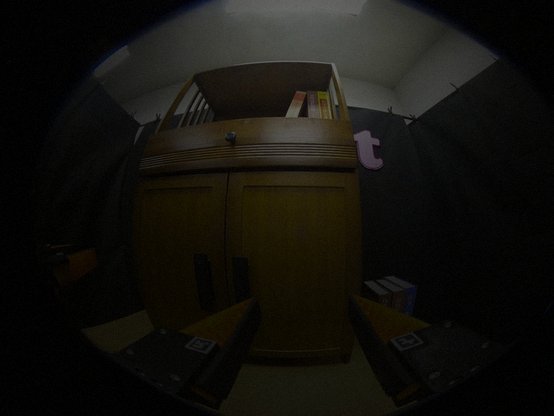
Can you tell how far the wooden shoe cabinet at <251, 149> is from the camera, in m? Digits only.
0.41
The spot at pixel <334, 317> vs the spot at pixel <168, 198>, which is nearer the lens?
spot at pixel <334, 317>
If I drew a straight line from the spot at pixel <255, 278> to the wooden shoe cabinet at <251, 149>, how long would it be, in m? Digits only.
0.32
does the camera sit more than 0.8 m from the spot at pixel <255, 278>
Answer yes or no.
No.
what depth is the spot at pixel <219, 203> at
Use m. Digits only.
0.40
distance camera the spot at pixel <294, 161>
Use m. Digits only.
0.39
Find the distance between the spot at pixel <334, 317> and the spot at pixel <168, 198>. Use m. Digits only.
0.51
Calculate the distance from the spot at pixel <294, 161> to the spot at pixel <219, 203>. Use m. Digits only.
0.19
